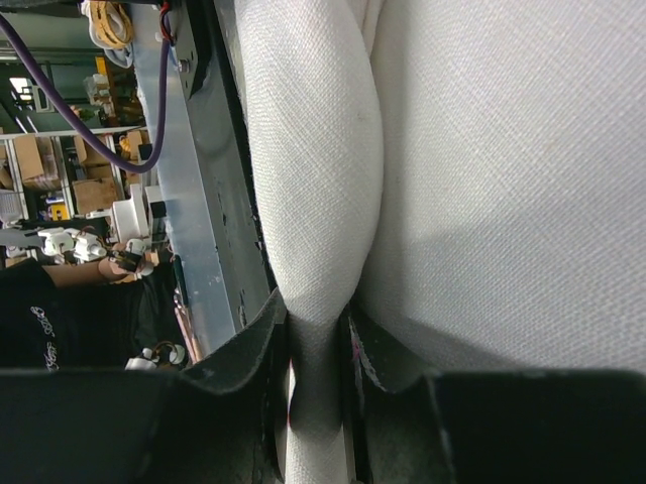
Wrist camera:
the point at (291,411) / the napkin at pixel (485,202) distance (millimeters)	80
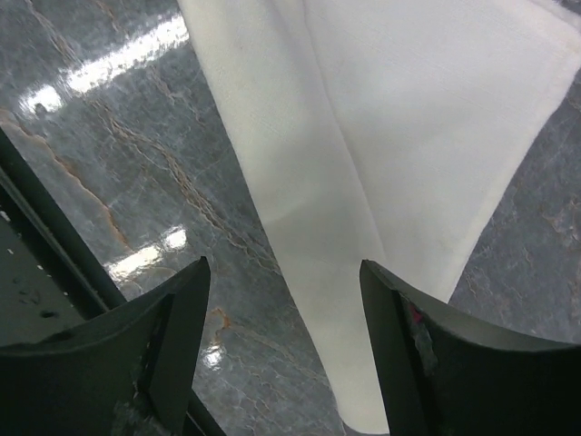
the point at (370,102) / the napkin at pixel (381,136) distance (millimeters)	18
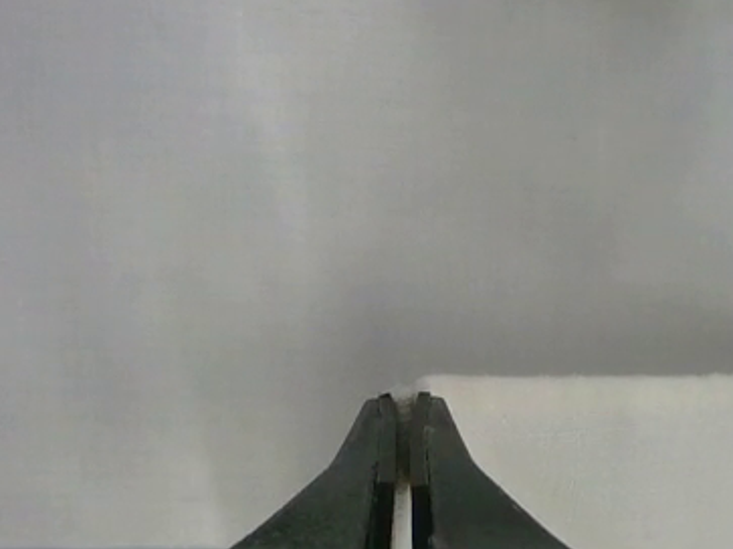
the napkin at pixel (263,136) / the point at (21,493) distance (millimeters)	106
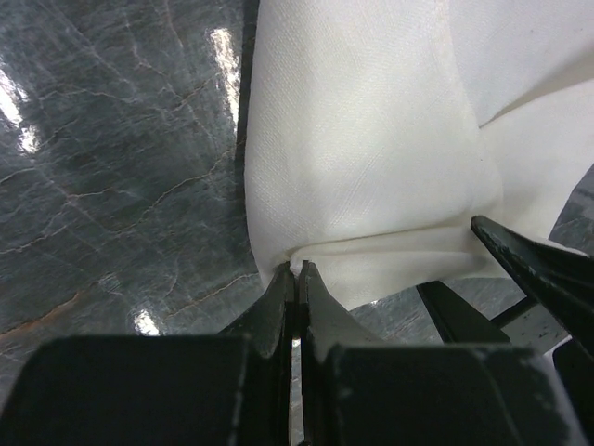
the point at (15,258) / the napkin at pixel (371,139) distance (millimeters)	135
